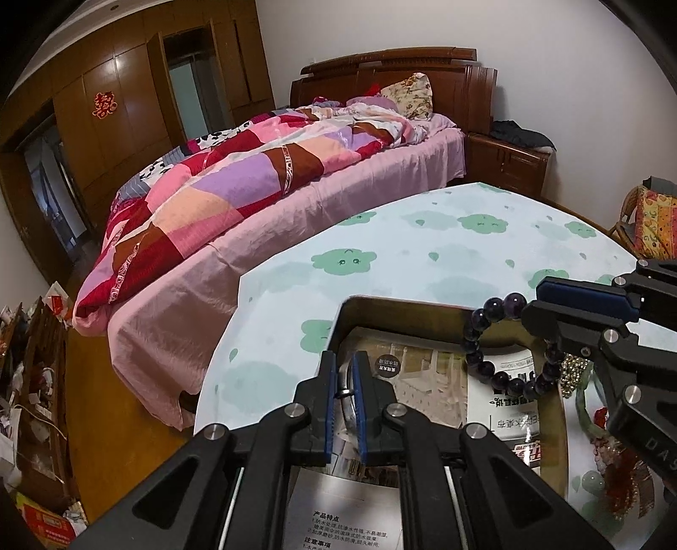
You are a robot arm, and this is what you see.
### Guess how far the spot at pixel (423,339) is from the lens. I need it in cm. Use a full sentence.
Seen from the camera, the spot at pixel (423,339) lies at a depth of 19.4 cm.

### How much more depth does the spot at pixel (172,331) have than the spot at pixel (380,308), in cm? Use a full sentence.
Relative to the spot at pixel (380,308), the spot at pixel (172,331) is further back by 40.5 cm.

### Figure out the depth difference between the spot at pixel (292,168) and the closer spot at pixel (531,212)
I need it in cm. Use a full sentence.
The spot at pixel (292,168) is more remote from the camera than the spot at pixel (531,212) by 47.3 cm.

